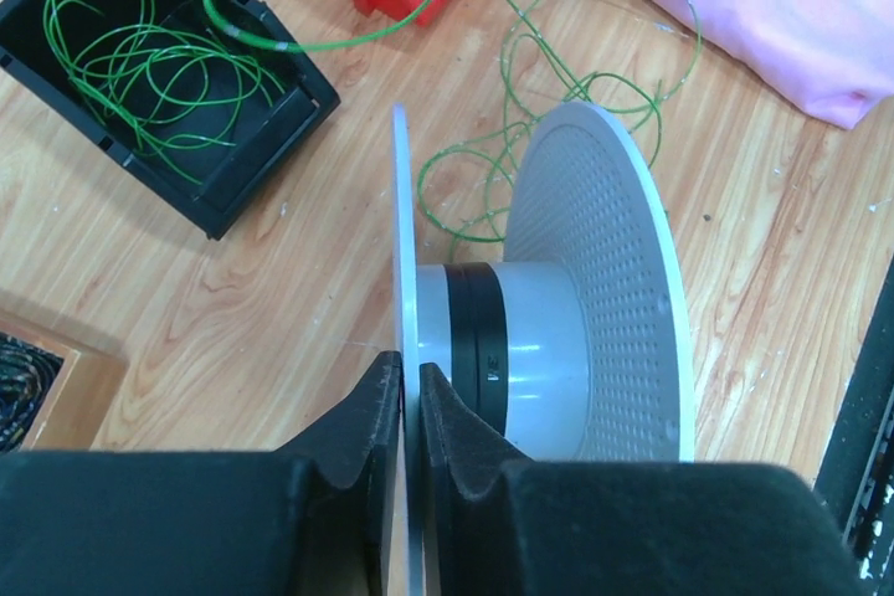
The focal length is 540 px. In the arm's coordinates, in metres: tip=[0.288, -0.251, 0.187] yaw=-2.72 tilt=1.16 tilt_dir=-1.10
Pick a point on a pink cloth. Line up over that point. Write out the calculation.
Pink cloth: at (835, 50)
Spot straight below the gripper: (444, 418)
Error right in the picture: about 0.241 m
Error up in the picture: about 0.219 m
Picture right, in the arm's axes = (cos(yaw), sin(yaw)) = (cos(-2.72), sin(-2.72)) = (-0.912, -0.409)
Picture up, in the arm's axes = (-sin(yaw), cos(yaw)) = (0.409, -0.912)
Move = error right * picture right + error up * picture up = 0.241 * (-0.912, -0.409) + 0.219 * (0.409, -0.912) = (-0.130, -0.298) m
New position = tip + move = (0.288, -0.251) + (-0.130, -0.298) = (0.158, -0.549) m
Distance to move = sqrt((-0.130)^2 + (-0.298)^2) = 0.325 m
Lined up before the move (within 0.02 m)? 0.325 >= 0.02, so no
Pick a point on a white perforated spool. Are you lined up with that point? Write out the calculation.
White perforated spool: at (586, 220)
Spot straight below the gripper: (444, 418)
Error right in the picture: about 0.054 m
Error up in the picture: about 0.049 m
Picture right, in the arm's axes = (cos(yaw), sin(yaw)) = (cos(-2.72), sin(-2.72)) = (-0.912, -0.409)
Picture up, in the arm's axes = (-sin(yaw), cos(yaw)) = (0.409, -0.912)
Move = error right * picture right + error up * picture up = 0.054 * (-0.912, -0.409) + 0.049 * (0.409, -0.912) = (-0.029, -0.067) m
New position = tip + move = (0.288, -0.251) + (-0.029, -0.067) = (0.259, -0.318) m
Distance to move = sqrt((-0.029)^2 + (-0.067)^2) = 0.073 m
Lined up (within 0.02 m)? 0.073 >= 0.02, so no
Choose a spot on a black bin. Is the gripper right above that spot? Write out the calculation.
Black bin: at (239, 162)
Spot straight below the gripper: (444, 418)
Error right in the picture: about -0.119 m
Error up in the picture: about 0.144 m
Picture right, in the arm's axes = (cos(yaw), sin(yaw)) = (cos(-2.72), sin(-2.72)) = (-0.912, -0.409)
Picture up, in the arm's axes = (-sin(yaw), cos(yaw)) = (0.409, -0.912)
Move = error right * picture right + error up * picture up = -0.119 * (-0.912, -0.409) + 0.144 * (0.409, -0.912) = (0.167, -0.083) m
New position = tip + move = (0.288, -0.251) + (0.167, -0.083) = (0.455, -0.334) m
Distance to move = sqrt(0.167^2 + (-0.083)^2) = 0.186 m
Lined up (within 0.02 m)? 0.186 >= 0.02, so no
